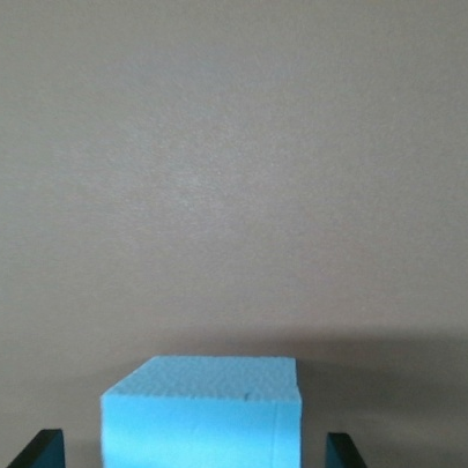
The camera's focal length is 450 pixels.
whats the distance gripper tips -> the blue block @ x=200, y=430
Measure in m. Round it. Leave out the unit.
0.04
